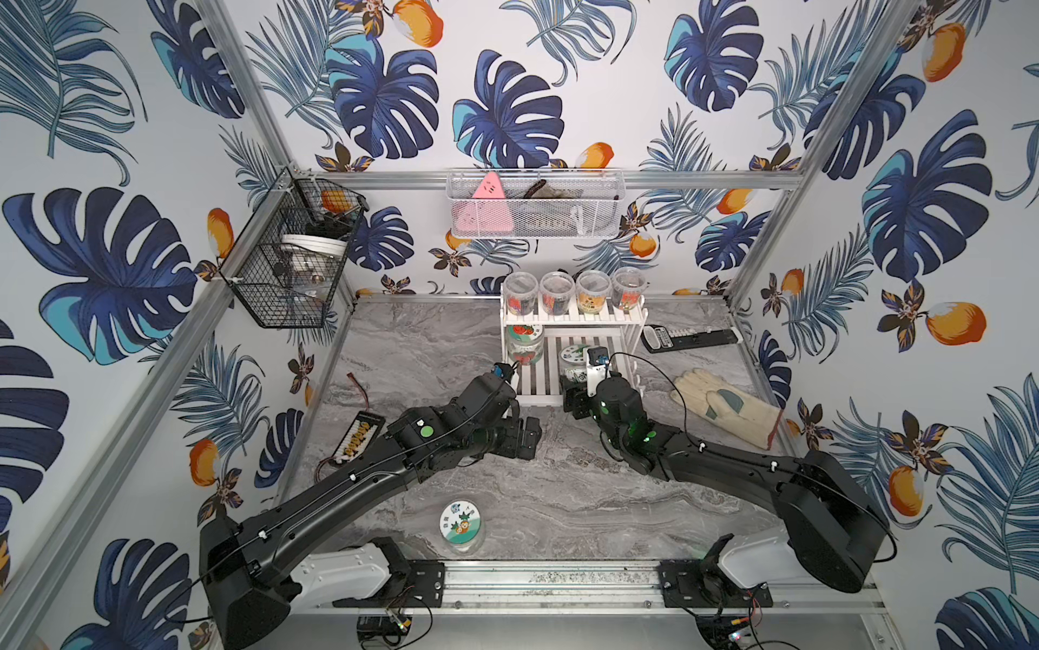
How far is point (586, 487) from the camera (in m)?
0.883
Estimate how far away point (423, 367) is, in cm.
108.3
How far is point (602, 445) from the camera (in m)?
0.742
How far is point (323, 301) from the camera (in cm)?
75.2
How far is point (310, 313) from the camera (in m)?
0.775
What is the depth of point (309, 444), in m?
0.948
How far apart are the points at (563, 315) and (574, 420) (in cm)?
29.9
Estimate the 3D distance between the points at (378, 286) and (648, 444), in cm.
94.8
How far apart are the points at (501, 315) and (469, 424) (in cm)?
31.8
